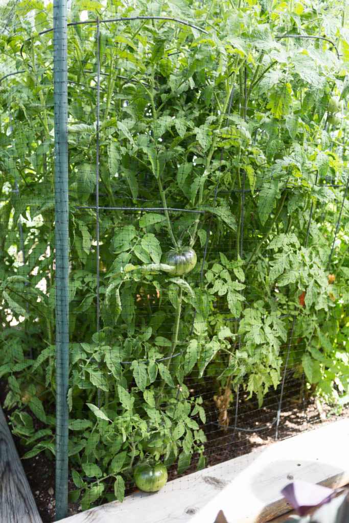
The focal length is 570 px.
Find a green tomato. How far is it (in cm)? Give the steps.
Location: (180, 260)
Edge pixels: (162, 262), (195, 257)
Size in pixels = √((195 − 162)² + (262 − 257)²) = 33 px
Real size ≈ 7.3 cm
Depth = focal length × real size ÷ size in pixels = 570 × 7.3 ÷ 33 = 126.1 cm
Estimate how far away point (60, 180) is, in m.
1.190
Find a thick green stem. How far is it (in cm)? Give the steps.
Location: (211, 151)
Edge pixels: (189, 243), (242, 60)
Size in pixels = √((242 − 189)² + (243 − 60)²) = 191 px
Real size ≈ 42.6 cm
Depth = focal length × real size ÷ size in pixels = 570 × 42.6 ÷ 191 = 127.1 cm
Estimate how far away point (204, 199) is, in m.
1.346
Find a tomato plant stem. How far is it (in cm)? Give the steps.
Location: (268, 232)
Edge pixels: (245, 271), (286, 192)
Size in pixels = √((286 − 245)² + (271 − 192)²) = 89 px
Real size ≈ 22.7 cm
Depth = focal length × real size ÷ size in pixels = 570 × 22.7 ÷ 89 = 145.4 cm
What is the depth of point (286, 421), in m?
1.760
